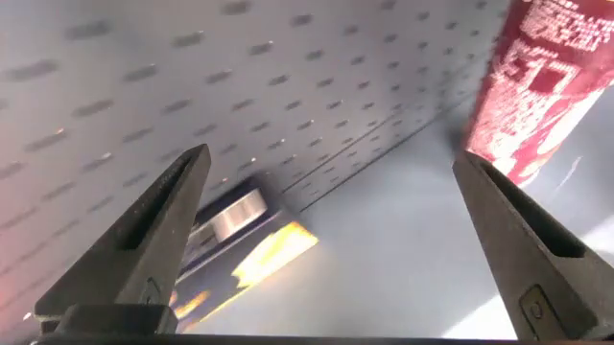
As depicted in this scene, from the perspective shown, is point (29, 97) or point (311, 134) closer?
point (29, 97)

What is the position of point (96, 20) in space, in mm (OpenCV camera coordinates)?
(-82, -61, 121)

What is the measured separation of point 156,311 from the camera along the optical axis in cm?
6.4

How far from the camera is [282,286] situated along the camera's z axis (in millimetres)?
311

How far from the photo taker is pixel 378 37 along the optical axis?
0.205 m

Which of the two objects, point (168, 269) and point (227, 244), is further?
point (227, 244)

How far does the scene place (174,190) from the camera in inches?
3.81

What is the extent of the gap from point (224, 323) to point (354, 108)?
24.2 cm

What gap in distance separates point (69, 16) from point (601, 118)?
0.401m

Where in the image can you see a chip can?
(537, 86)

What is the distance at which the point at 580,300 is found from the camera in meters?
0.067

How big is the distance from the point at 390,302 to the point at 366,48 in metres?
0.212

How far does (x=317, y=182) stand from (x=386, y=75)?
0.394 feet

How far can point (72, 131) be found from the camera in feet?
0.490

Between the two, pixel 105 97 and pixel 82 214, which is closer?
pixel 105 97

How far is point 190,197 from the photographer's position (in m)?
0.107

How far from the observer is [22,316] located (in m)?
0.239

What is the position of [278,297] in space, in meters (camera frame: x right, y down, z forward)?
(-0.028, 0.119, 0.307)
